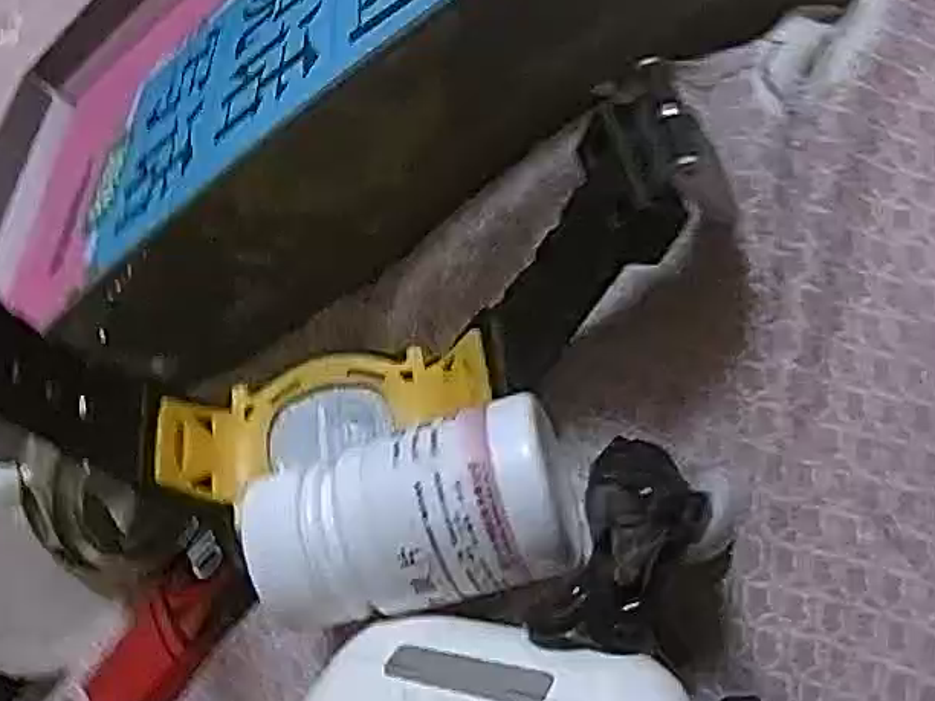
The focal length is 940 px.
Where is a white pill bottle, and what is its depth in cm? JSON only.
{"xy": [442, 512], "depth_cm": 12.8}
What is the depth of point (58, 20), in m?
0.49
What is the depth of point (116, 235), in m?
0.27
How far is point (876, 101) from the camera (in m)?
0.11
